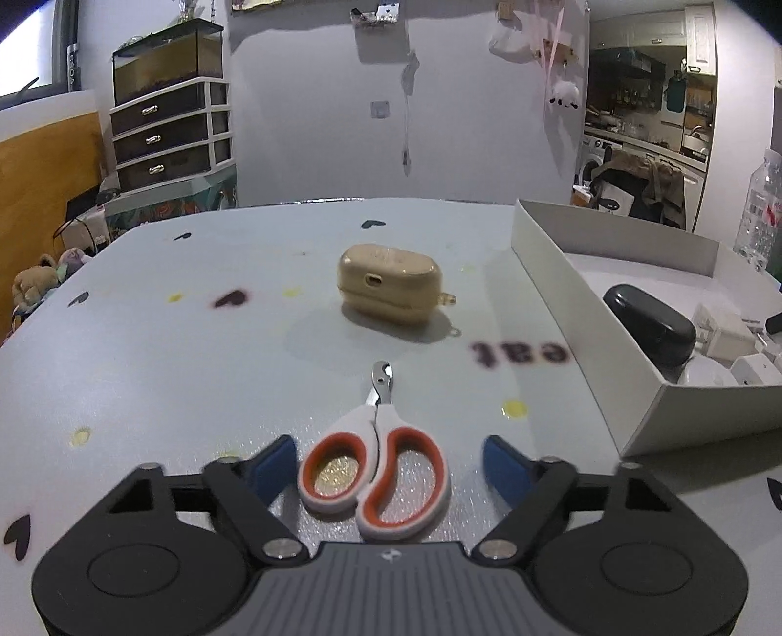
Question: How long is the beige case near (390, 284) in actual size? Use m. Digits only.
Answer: 0.071

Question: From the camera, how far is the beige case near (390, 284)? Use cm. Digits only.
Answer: 22.2

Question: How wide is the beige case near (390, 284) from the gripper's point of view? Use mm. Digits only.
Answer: 50

